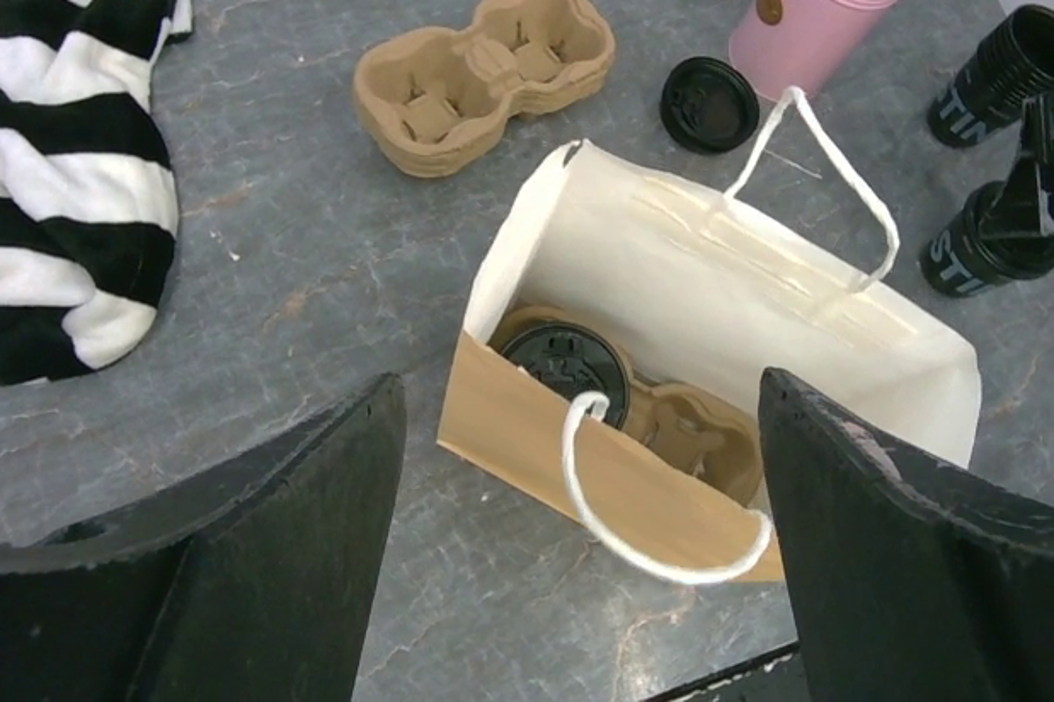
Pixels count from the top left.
The width of the black lid seen at (710, 101) is nine centimetres.
The distance from the camera to the black lid seen at (710, 101) comes out to sixty-nine centimetres.
The z-distance from the camera to the black cup seen at (971, 263) is sixty-two centimetres.
